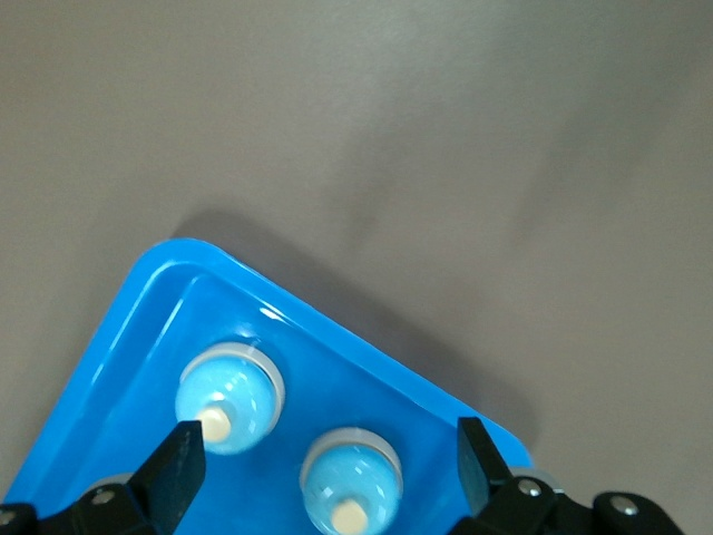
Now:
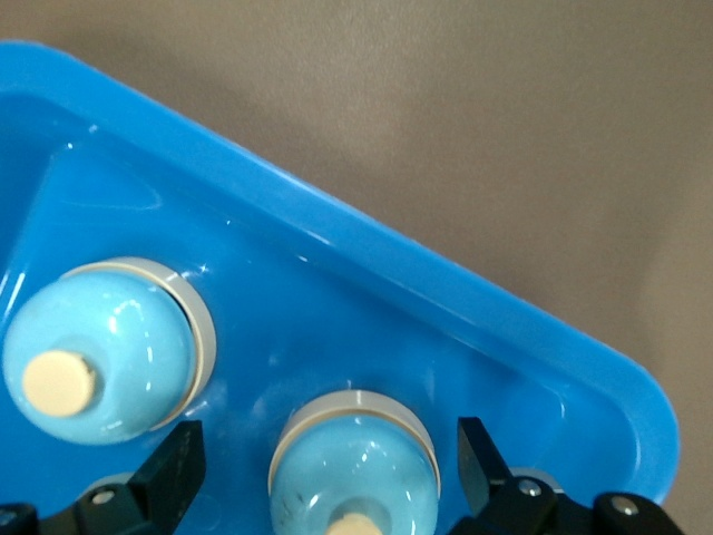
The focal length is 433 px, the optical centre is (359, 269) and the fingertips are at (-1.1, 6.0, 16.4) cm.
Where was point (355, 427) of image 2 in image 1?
[354, 452]
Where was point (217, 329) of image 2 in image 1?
[285, 383]
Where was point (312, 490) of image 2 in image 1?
[329, 486]
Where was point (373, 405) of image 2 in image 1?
[365, 439]
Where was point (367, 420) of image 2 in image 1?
[360, 448]
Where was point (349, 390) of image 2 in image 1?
[352, 426]
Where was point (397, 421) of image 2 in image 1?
[378, 450]
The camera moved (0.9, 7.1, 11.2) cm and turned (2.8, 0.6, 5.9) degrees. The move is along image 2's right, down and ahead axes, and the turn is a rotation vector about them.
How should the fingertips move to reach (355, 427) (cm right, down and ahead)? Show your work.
In image 1: (354, 452)
Lens distortion: small
Corrected for the turn = (354, 452) rotated by (-2.8, -0.6, -5.9) degrees = (370, 477)
Disparity in y = 477 - 427 = 50 px
Pixels from centre = 477 - 269 = 208 px
Depth = (focal length · move down - pixels from centre · move ahead) / disparity = (433 · 7.1 - 208 · 11.2) / 50 = (3074.3 - 2329.6) / 50 = 744.7 / 50 = 14.9 cm
Right of the camera = (x - centre x) · depth / focal length = (355 - 359) · 14.9 / 433 = -0.1 cm
Down from the camera = (y - centre y) · depth / focal length = (427 - 269) · 14.9 / 433 = 5.4 cm
Offset = (right, down, depth) - fingertips = (-0.1, 5.4, 14.9) - (-1.1, 6.0, 16.4) = (1.0, -0.6, -1.5) cm
Would closing now pinch that exact spot? yes
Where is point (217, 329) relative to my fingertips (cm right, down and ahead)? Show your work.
In image 1: (285, 383)
Lens distortion: small
Corrected for the turn = (285, 383) rotated by (-2.8, -0.6, -5.9) degrees = (293, 414)
Disparity in y = 414 - 329 = 85 px
Pixels from centre = 414 - 269 = 145 px
Depth = (focal length · move down - pixels from centre · move ahead) / disparity = (433 · 7.1 - 145 · 11.2) / 85 = (3074.3 - 1624) / 85 = 1450.3 / 85 = 17.1 cm
Right of the camera = (x - centre x) · depth / focal length = (217 - 359) · 17.1 / 433 = -5.6 cm
Down from the camera = (y - centre y) · depth / focal length = (329 - 269) · 17.1 / 433 = 2.4 cm
Offset = (right, down, depth) - fingertips = (-5.6, 2.4, 17.1) - (-1.1, 6.0, 16.4) = (-4.5, -3.6, 0.7) cm
Would closing now pinch that exact spot? no
